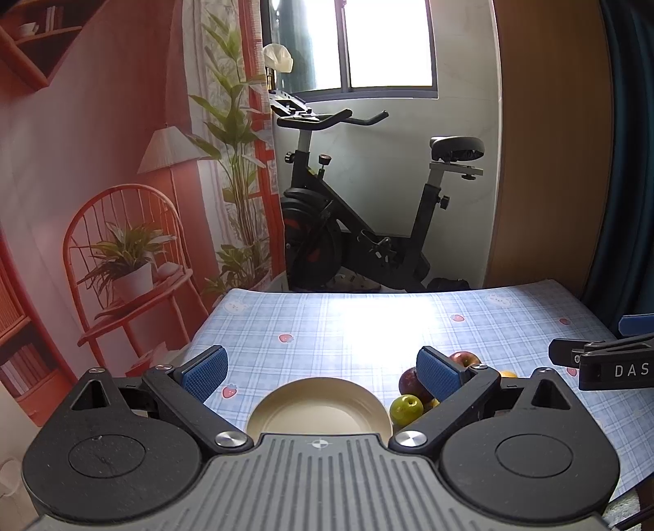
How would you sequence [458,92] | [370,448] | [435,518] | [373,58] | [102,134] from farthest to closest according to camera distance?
[373,58] > [458,92] > [102,134] > [370,448] > [435,518]

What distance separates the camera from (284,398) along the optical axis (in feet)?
1.389

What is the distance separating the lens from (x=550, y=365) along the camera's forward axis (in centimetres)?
42.0

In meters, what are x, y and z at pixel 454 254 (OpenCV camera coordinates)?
(0.651, -0.104, 1.402)

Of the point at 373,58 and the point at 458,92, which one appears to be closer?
the point at 458,92

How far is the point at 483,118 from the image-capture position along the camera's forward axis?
3.492 ft

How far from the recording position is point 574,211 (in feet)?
1.854

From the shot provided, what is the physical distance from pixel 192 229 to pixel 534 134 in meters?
1.029

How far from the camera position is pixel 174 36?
2.121 feet

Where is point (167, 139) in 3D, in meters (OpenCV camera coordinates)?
(-0.459, -0.404, 0.765)

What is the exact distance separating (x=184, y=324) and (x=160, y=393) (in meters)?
0.993

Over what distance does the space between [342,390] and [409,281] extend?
901mm

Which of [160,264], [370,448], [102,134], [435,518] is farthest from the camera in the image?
[160,264]

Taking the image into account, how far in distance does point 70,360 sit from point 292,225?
1076 mm

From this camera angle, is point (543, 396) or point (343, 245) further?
point (343, 245)

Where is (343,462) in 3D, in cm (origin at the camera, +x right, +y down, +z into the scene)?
(0.4, 3.7, 5.3)

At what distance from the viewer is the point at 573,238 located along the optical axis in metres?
0.593

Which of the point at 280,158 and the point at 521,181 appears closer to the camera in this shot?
the point at 521,181

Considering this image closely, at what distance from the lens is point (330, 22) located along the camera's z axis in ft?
4.096

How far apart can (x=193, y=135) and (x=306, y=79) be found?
0.965 m

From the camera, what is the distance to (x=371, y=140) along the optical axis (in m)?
1.345

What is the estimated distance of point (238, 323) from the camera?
621 mm

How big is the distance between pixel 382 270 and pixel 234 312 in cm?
80.9
